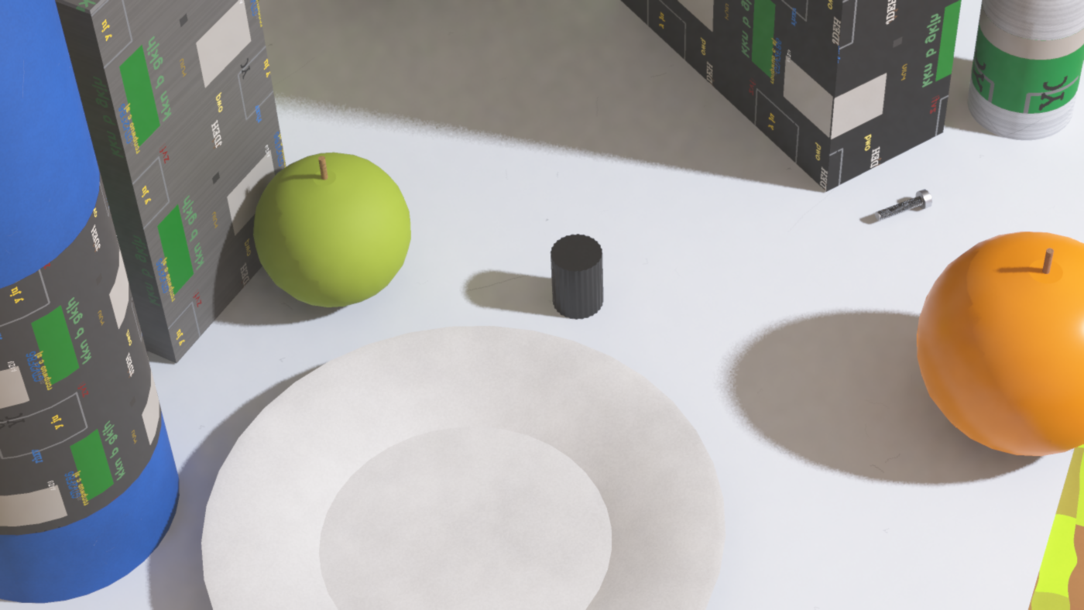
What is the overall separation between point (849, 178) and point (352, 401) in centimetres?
22.8

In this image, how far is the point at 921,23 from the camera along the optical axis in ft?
2.740

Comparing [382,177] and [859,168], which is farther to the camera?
[859,168]

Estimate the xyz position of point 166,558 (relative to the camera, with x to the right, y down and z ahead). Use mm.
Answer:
(-133, 89, 761)

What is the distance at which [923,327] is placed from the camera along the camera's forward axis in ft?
2.496

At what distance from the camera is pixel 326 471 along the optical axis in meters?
0.776

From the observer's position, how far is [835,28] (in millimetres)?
811

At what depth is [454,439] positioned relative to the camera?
0.788m

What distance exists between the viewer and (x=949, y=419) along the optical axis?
2.501ft

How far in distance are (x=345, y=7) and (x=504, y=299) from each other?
0.194m

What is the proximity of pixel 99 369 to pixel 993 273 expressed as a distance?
0.303 m

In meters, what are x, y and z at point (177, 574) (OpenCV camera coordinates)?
(-0.128, 0.094, 0.756)

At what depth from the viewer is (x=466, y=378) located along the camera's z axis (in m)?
0.798

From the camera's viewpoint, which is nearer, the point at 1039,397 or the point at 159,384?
the point at 1039,397

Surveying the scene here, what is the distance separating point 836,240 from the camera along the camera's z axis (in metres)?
0.854

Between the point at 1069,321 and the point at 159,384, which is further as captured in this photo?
the point at 159,384

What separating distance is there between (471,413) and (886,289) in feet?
0.561
